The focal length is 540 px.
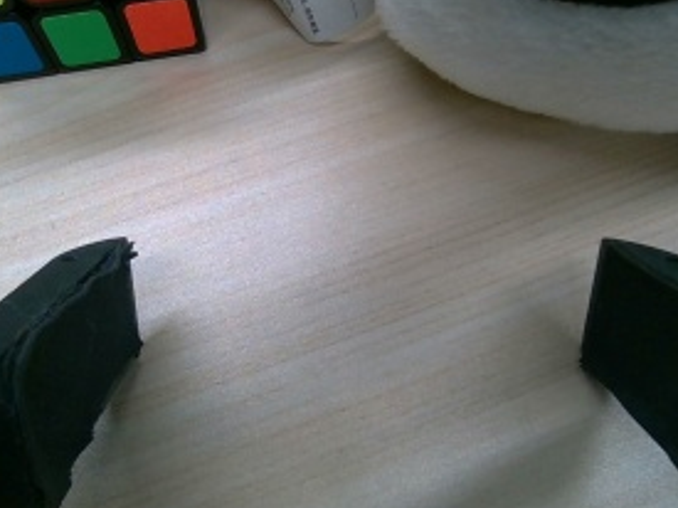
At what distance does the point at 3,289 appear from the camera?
0.343 feet

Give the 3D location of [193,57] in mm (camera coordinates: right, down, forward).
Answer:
(-37, -50, 134)

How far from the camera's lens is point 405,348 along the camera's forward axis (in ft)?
0.336

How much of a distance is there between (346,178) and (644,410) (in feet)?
0.230

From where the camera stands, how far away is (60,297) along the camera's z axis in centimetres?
6.8

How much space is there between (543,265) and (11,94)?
5.14 inches

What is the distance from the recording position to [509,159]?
0.402ft

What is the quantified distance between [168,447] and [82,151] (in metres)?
0.070

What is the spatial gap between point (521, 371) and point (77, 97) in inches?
4.64

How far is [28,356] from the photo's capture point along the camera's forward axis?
0.059m

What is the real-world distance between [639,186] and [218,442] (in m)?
0.103

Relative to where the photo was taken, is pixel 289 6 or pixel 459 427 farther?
pixel 289 6

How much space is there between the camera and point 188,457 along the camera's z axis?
93 millimetres

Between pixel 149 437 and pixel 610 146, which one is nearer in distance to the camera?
pixel 149 437

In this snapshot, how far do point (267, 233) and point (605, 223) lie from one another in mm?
71

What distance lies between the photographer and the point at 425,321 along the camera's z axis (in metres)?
0.105

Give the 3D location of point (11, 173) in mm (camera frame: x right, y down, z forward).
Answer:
(-75, -18, 117)

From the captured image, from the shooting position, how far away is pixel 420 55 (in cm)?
10.3

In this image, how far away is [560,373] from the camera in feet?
0.333

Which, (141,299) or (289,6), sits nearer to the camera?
(141,299)

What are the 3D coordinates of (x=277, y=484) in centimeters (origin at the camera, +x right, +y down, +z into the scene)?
(-1.1, 3.9, 9.1)
